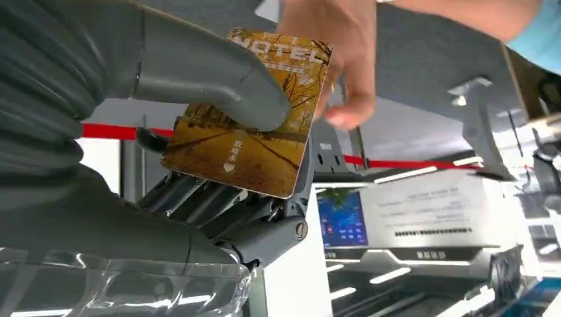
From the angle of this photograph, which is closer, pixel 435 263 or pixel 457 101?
pixel 457 101

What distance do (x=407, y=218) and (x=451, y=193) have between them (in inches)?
50.08

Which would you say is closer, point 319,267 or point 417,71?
point 417,71

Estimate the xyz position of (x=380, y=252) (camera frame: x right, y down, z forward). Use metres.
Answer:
(2.756, 2.557, 7.928)

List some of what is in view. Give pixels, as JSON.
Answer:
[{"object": "hotel card", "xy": [256, 156]}]

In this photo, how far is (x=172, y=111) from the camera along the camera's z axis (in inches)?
107.03

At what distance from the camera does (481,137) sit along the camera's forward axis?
2.71m

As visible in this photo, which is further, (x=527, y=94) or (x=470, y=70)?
(x=470, y=70)

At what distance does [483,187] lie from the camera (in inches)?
247.16

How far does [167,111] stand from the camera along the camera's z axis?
270.2 cm

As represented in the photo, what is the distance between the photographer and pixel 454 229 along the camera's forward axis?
259.60 inches

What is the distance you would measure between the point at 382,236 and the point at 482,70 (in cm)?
614.9

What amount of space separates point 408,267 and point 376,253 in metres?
0.92

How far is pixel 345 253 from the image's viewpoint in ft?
28.66

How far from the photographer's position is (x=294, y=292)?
328.5 cm

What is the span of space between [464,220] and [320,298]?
15.581 feet

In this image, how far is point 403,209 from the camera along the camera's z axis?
751.2 cm

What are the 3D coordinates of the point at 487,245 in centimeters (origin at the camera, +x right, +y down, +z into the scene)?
(445.6, 183.0, 611.9)
